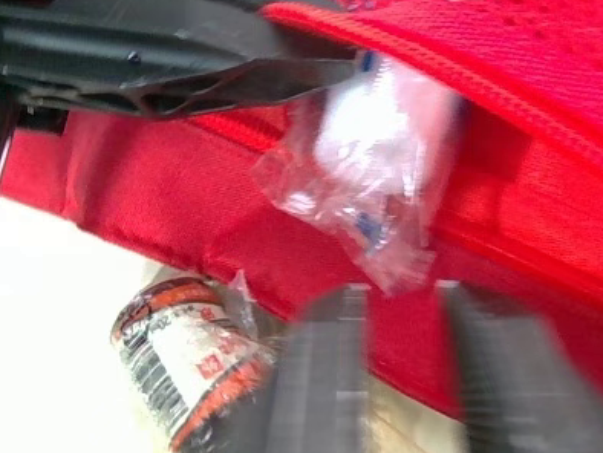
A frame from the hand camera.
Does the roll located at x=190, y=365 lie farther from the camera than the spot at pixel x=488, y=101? yep
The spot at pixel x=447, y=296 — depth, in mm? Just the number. 94
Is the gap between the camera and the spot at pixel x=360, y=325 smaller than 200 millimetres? yep
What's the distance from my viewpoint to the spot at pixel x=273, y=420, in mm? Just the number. 63
